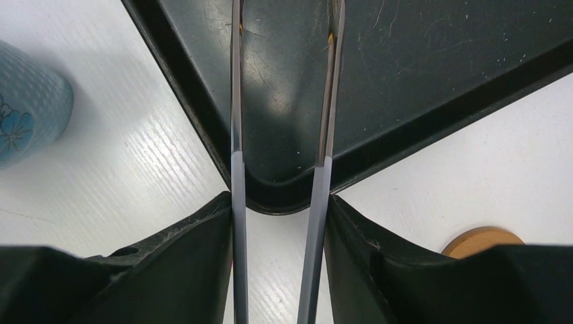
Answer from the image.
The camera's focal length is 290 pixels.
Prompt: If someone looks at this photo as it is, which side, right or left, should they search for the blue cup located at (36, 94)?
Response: Left

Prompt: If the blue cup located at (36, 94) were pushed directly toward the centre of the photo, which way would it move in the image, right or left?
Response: Right

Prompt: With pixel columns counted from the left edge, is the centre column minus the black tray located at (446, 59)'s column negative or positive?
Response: Negative

